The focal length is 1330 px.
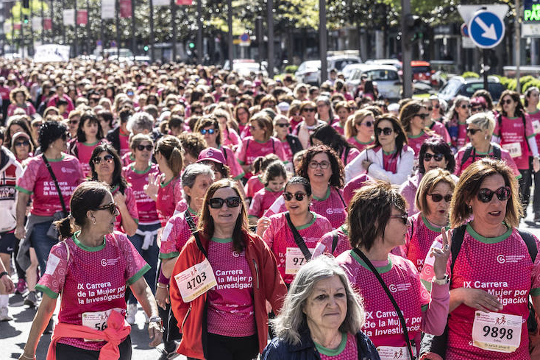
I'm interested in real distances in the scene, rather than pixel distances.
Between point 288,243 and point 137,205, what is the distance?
13.4 feet

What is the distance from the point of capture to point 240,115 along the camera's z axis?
59.5ft

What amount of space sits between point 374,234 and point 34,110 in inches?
944

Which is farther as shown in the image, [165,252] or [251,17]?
[251,17]

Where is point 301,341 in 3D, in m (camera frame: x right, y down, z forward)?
(0.11, 0.57, 4.71)

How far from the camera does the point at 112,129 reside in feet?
53.4

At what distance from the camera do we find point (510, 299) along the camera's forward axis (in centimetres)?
571

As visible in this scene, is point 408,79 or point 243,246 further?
point 408,79

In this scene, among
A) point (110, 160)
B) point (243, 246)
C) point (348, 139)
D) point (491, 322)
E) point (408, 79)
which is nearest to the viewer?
point (491, 322)

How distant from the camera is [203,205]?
22.9 feet

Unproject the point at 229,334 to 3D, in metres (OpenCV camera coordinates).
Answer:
(-0.21, 0.79, 6.85)

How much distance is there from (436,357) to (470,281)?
0.36 metres

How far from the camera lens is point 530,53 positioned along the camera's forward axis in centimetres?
7515

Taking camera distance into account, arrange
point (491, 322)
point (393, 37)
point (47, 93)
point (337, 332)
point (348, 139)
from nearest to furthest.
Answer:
point (337, 332) < point (491, 322) < point (348, 139) < point (47, 93) < point (393, 37)

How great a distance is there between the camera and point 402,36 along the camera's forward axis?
2276 centimetres

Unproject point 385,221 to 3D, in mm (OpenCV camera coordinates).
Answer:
(491, 176, 5681)

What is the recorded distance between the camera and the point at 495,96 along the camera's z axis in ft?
132

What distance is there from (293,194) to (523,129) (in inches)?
356

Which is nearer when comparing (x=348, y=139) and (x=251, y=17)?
(x=348, y=139)

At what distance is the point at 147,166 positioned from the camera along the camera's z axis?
39.1 feet

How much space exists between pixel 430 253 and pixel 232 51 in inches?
1719

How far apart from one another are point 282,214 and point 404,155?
368cm

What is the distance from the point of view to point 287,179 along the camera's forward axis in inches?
371
